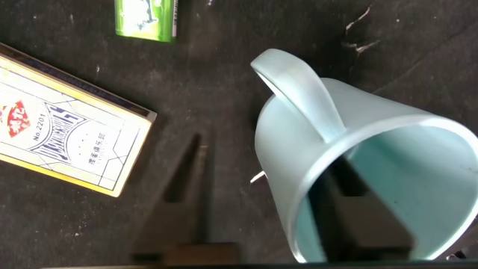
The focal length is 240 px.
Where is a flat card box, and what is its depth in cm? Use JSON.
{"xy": [60, 123], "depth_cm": 13.7}
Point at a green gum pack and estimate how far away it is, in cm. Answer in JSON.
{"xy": [147, 19], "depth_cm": 12.0}
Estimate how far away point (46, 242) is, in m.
0.187
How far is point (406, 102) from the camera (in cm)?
17.5
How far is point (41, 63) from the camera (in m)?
0.135
